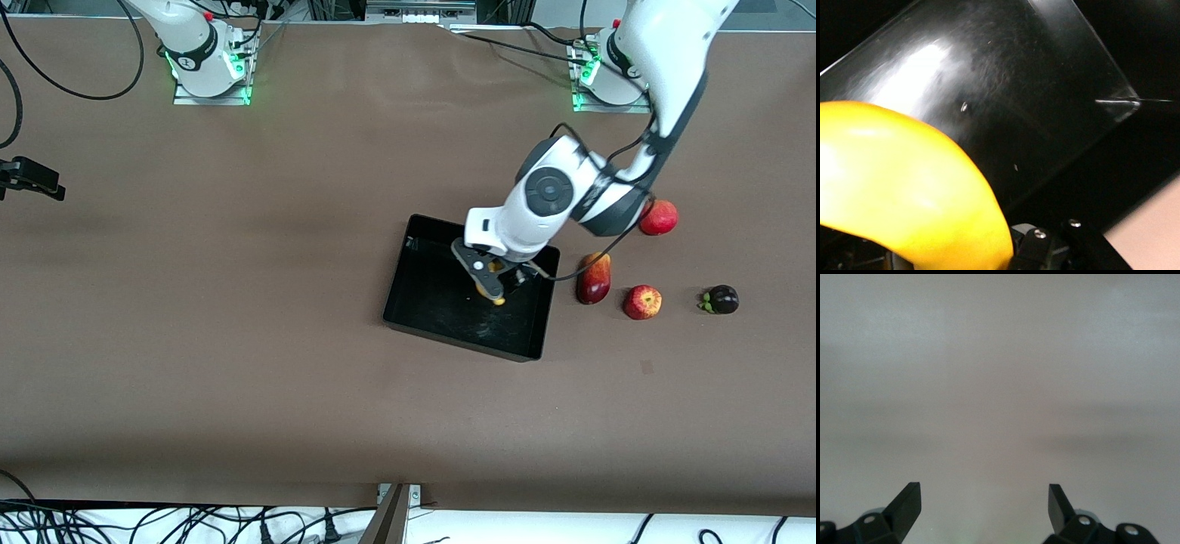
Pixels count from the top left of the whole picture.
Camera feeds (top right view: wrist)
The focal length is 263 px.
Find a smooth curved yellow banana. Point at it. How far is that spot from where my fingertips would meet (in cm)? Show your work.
Where the fingertips would meet: pixel (963, 210), depth ~ 16.4 cm
Smooth curved yellow banana: pixel (889, 183), depth ~ 7.5 cm
Forward = object depth - fingertip depth = 7.5 - 16.4 = -8.9 cm
Right of the fingertips ~ -1.5 cm
Down from the fingertips ~ -4.1 cm
Straight-line distance = sqrt(forward**2 + right**2 + down**2) = sqrt((-8.9)**2 + (-1.5)**2 + (-4.1)**2) = 9.9 cm
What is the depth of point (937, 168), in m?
0.08
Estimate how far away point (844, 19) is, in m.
0.20
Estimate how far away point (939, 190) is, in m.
0.08
